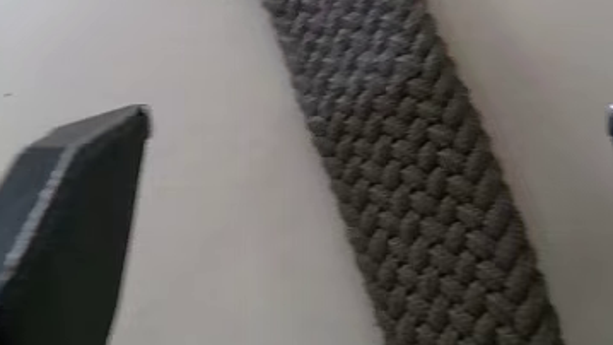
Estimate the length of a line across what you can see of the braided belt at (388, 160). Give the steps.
Physical span ~ 3.1 cm
Edge pixels: (329, 182), (482, 128)
Span in pixels = sqrt((482 - 329)**2 + (182 - 128)**2) = 162 px
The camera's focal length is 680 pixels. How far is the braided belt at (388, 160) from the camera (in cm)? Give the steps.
Depth = focal length * physical span / span in pixels = 680 * 3.1 / 162 = 13.0 cm
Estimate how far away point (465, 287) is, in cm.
11.4
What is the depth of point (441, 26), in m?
0.141
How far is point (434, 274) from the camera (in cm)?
11.8
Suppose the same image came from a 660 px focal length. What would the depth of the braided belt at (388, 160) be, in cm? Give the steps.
Depth = focal length * physical span / span in pixels = 660 * 3.1 / 162 = 12.6 cm
